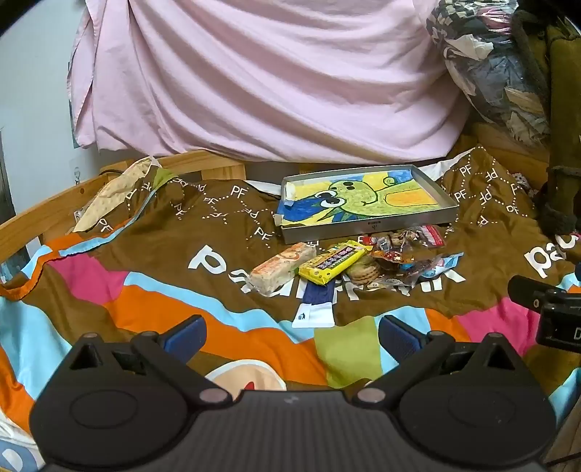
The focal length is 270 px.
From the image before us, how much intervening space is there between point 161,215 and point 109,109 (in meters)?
0.412

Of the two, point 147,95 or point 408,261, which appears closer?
point 408,261

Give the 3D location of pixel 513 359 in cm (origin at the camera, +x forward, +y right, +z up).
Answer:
(6.2, 7.3, -3.6)

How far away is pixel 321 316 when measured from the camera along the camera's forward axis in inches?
11.43

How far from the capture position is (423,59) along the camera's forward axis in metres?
0.597

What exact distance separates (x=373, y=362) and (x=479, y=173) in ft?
1.811

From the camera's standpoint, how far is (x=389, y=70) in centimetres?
61.3

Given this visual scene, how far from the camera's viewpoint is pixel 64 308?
8.03 inches

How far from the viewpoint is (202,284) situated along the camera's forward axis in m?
0.324

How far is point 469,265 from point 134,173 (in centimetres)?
69.5

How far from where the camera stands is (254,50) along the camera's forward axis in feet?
1.806

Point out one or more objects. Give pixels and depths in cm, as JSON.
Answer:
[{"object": "yellow candy pack", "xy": [332, 262], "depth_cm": 37.5}, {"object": "shallow metal tray", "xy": [366, 228], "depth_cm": 48.3}, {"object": "pale wrapped bar", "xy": [281, 267], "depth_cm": 36.6}, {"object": "blue-and-white stick pack", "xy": [315, 303], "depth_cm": 31.8}, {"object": "pink sheet", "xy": [261, 80], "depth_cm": 58.8}]

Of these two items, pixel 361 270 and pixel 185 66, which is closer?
pixel 361 270

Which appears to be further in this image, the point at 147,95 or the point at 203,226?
the point at 147,95

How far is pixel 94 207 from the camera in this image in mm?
421

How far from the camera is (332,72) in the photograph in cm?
58.5

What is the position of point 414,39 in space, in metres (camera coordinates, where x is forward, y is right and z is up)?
(0.572, 0.373, 0.658)

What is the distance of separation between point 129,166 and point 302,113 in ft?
1.600
